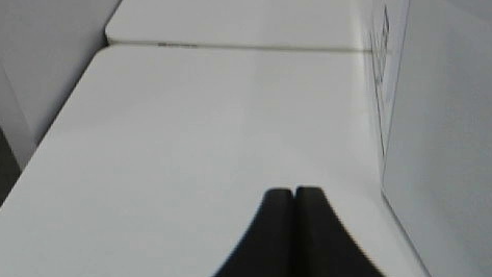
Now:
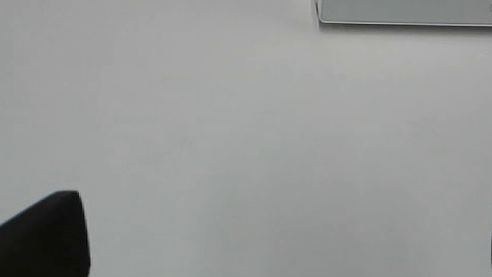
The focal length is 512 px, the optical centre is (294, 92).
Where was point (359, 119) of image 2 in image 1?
out of view
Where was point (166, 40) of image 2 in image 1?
[212, 218]
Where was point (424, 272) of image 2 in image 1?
out of view
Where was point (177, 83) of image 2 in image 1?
out of view
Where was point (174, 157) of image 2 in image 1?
out of view
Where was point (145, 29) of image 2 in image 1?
[188, 203]
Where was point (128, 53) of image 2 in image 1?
[167, 236]
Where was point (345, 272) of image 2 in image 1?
out of view
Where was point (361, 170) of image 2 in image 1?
out of view
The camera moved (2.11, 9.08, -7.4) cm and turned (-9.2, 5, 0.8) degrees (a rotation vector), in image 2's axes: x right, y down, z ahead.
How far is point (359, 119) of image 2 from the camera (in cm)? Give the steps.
Match in image 1: out of view, so can't triangulate
Estimated depth ~ 45.6 cm
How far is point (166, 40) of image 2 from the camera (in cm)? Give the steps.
Match in image 1: (212, 218)
Lens distortion: small
Corrected for the turn = (212, 218) rotated by (9.2, -5, -0.8) degrees = (169, 136)
Shift in y = 136 - 40 = 96 px
Pixels from centre = 136 - 92 = 44 px
Depth = (focal length * move down - pixels from centre * move ahead) / shift = (512 * 9.08 - 44 * (-7.4)) / 96 = (4648.96 - (-325.6)) / 96 = 4974.56 / 96 = 51.8 cm
